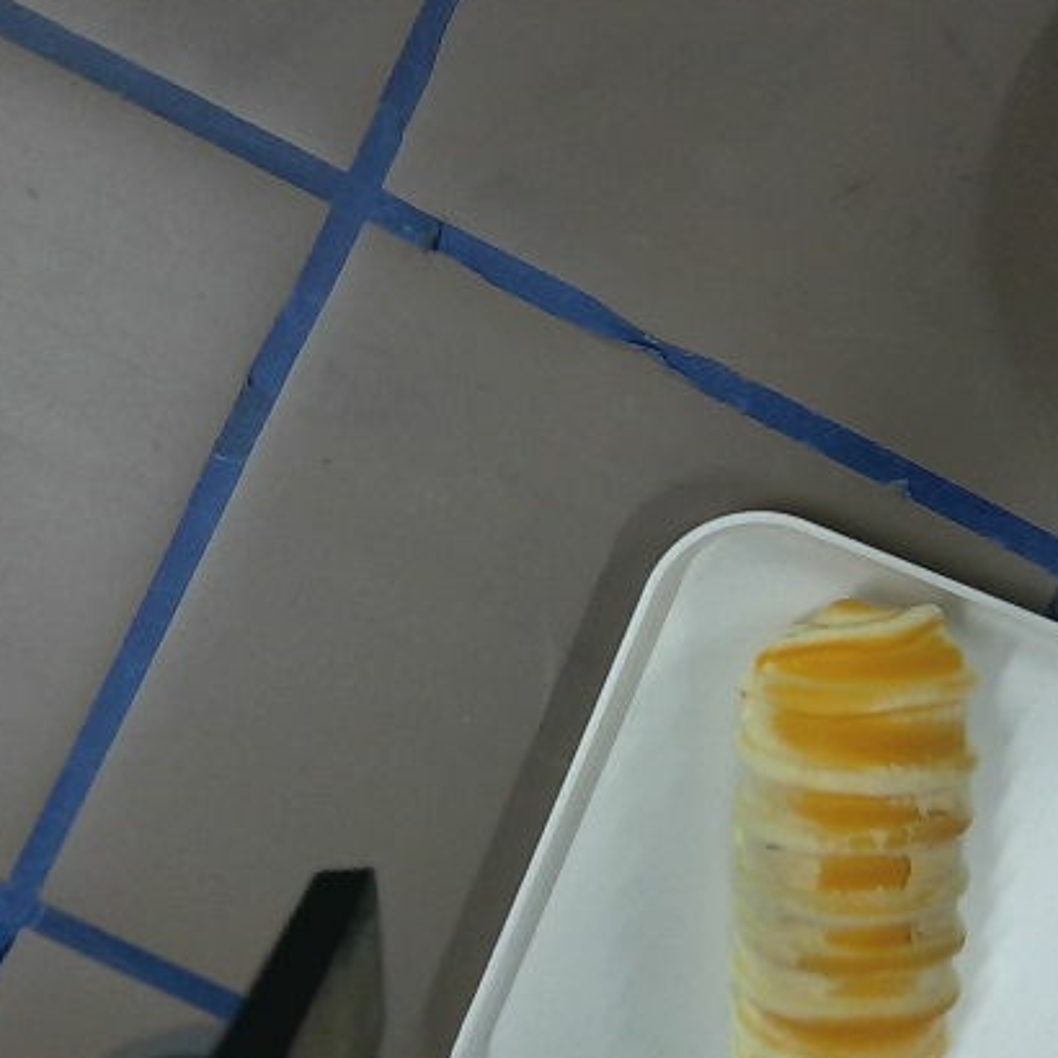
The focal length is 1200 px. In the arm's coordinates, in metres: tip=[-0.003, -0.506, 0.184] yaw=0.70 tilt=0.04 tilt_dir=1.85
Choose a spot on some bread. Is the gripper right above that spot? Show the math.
Bread: at (852, 803)
Going straight down, the gripper lands at: (681, 604)
Offset right in the image: about 0.043 m
Offset up in the image: about -0.047 m
Image right, in the arm's axes = (cos(yaw), sin(yaw)) = (cos(0.70), sin(0.70)) = (0.765, 0.644)
Image up, in the arm's axes = (-sin(yaw), cos(yaw)) = (-0.644, 0.765)
Move = offset right * image right + offset up * image up = 0.043 * (0.765, 0.644) + (-0.047) * (-0.644, 0.765) = (0.063, -0.008) m
Goal = tip + move = (-0.003, -0.506) + (0.063, -0.008) = (0.060, -0.514) m
Distance to move = sqrt(0.063^2 + (-0.008)^2) = 0.064 m
Lined up (within 0.02 m)? 0.064 >= 0.02, so no
